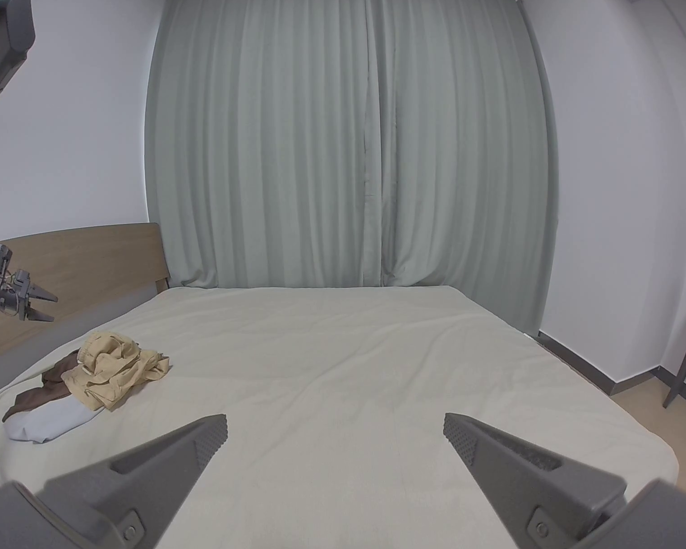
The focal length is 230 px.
(1) What's the distance to the spot at pixel (369, 218) from the camera position?
Options: 2.38 m | 4.13 m | 1.37 m
Solution: 1.37 m
(2) How far does the camera sit from the spot at pixel (507, 219)?
Options: 5.93 m | 1.35 m | 12.41 m | 2.83 m
Solution: 1.35 m
(3) Depth of the spot at pixel (397, 286) from the viewer?
Options: 2.50 m | 0.85 m | 0.49 m | 1.46 m
Solution: 1.46 m
(4) Guess how far the spot at pixel (488, 295) is from the lens.
Options: 5.08 m | 1.45 m | 0.77 m | 2.71 m
Solution: 1.45 m
(5) Which object lies further away from the lens, the spot at pixel (409, 309) or the spot at pixel (314, 160)?
Options: the spot at pixel (314, 160) | the spot at pixel (409, 309)
Solution: the spot at pixel (314, 160)
(6) From the spot at pixel (488, 295), how far is the spot at pixel (369, 218)?
Options: 0.45 m | 4.35 m | 2.04 m | 0.96 m
Solution: 0.96 m
